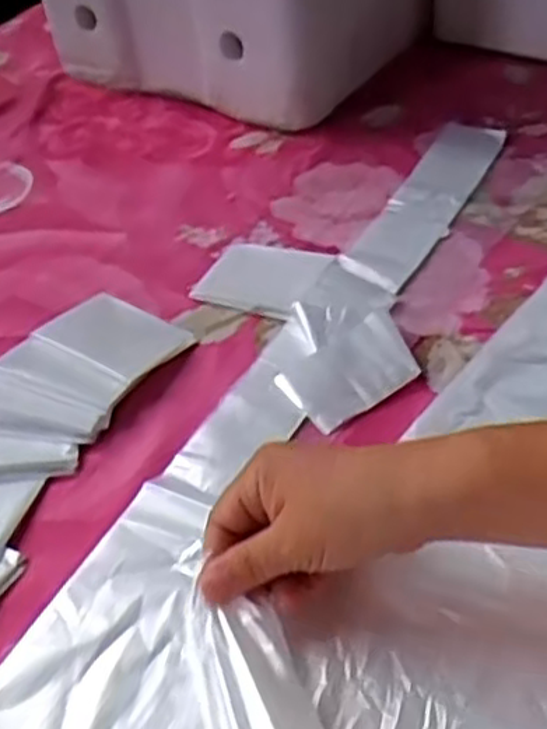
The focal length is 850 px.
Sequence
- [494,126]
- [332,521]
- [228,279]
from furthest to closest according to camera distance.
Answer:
[494,126], [228,279], [332,521]

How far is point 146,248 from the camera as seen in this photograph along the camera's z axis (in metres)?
0.612

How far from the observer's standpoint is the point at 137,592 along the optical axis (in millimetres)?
408

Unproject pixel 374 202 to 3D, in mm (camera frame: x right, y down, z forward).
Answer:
(74, -118, 626)

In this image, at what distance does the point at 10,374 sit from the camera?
50.4 cm

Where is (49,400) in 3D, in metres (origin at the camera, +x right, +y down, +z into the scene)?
(-0.129, 0.021, 0.492)

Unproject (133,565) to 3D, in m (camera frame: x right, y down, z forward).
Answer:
(-0.069, 0.099, 0.419)

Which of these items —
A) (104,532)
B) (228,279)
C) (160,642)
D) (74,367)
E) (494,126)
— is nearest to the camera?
(160,642)

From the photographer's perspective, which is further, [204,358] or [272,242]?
[272,242]

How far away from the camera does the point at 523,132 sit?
26.73 inches

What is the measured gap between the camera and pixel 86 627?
0.398 meters

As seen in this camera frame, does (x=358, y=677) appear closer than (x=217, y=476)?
Yes

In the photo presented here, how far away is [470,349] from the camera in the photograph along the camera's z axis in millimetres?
512

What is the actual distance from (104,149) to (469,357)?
37.8cm

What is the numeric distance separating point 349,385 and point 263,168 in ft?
0.845

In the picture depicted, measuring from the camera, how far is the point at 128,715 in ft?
1.197

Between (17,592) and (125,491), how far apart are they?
7.5 cm

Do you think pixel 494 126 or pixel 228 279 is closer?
pixel 228 279

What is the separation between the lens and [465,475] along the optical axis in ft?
1.114

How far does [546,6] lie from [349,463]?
1.990ft

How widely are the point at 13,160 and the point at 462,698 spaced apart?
56.0cm

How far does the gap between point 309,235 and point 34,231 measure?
0.205 meters

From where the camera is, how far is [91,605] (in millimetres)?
406
